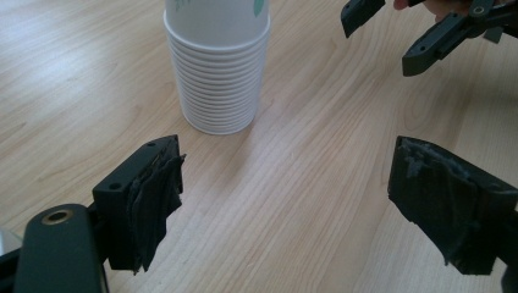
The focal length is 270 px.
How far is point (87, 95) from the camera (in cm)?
25.1
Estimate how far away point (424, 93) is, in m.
0.301
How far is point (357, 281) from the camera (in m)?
0.189
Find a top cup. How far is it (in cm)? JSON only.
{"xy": [213, 23], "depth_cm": 15.2}
